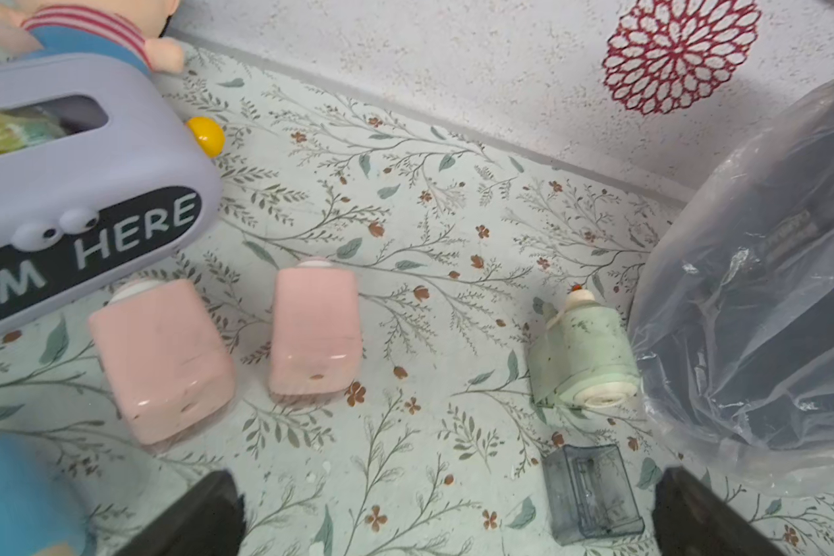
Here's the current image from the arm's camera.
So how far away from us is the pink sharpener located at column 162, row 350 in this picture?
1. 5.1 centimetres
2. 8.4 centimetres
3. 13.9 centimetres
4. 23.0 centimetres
4
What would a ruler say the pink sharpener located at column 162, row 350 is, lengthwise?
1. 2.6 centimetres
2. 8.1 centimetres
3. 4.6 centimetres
2
